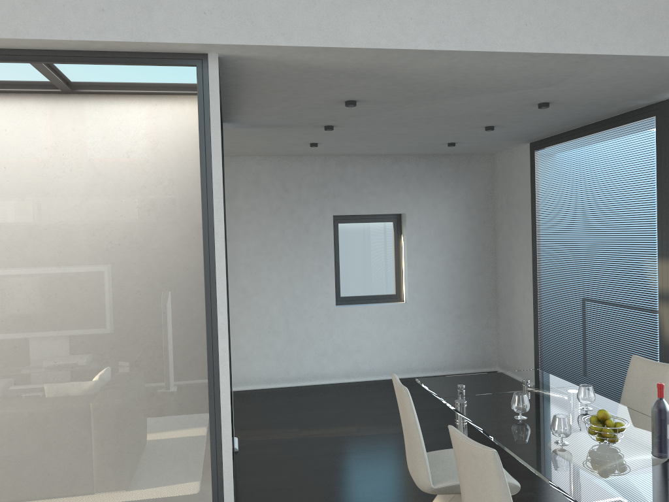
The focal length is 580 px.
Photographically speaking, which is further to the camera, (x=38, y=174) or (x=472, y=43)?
(x=472, y=43)

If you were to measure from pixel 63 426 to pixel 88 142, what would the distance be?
1.41 m

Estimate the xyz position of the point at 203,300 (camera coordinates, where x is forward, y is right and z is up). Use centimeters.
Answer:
(296, -67, -25)

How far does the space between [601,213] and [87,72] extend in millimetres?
4311

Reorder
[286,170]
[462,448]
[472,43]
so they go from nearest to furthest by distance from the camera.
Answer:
[462,448] < [472,43] < [286,170]

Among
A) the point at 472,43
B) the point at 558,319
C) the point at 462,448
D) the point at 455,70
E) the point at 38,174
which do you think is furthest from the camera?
the point at 558,319

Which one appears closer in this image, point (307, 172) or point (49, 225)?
point (49, 225)

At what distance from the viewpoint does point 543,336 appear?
6179 millimetres

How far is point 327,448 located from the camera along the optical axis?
4804 millimetres

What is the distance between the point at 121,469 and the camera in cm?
291

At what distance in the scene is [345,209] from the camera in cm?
690

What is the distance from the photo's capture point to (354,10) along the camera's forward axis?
115 inches

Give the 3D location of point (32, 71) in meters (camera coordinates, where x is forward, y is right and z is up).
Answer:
(2.80, -1.46, 0.87)

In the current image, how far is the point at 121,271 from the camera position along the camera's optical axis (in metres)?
2.89

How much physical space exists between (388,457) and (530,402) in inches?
60.1

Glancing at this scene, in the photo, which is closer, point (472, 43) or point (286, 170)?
point (472, 43)

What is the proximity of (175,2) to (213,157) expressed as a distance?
29.5 inches

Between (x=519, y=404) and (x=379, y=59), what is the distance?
6.57 feet

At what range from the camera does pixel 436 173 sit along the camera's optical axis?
708 cm

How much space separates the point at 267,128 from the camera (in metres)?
5.01

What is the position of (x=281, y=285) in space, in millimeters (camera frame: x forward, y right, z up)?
(6780, -623, -401)

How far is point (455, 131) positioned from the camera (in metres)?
5.46

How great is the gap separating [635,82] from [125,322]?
11.4ft
